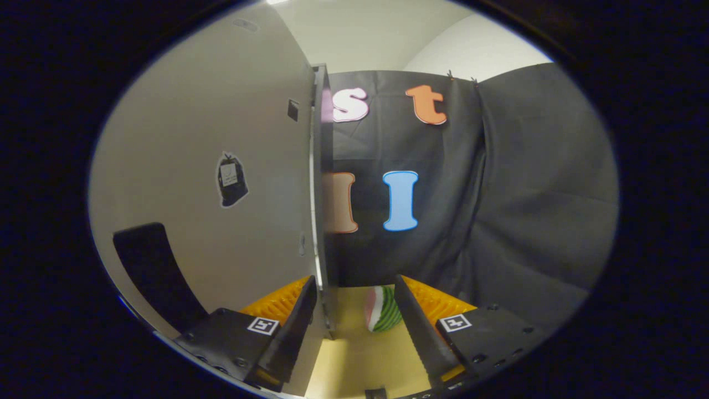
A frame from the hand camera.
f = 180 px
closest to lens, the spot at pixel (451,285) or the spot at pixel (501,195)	The spot at pixel (501,195)
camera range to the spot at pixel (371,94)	69cm
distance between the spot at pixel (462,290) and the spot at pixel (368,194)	84cm
